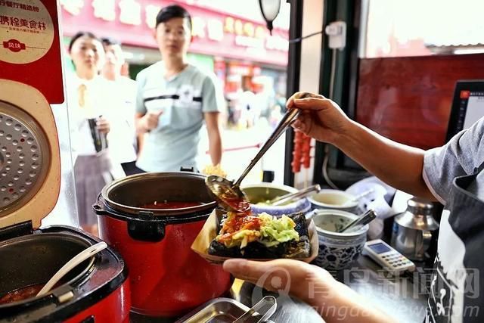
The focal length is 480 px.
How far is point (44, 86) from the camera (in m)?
0.76
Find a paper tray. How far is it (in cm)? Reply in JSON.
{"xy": [212, 233], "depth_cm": 79.9}
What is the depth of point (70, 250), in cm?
72.6
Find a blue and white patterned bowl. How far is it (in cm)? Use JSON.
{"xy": [271, 194], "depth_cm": 114.1}
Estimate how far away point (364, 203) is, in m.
1.20
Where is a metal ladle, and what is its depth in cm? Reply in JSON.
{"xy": [232, 188], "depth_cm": 89.5}
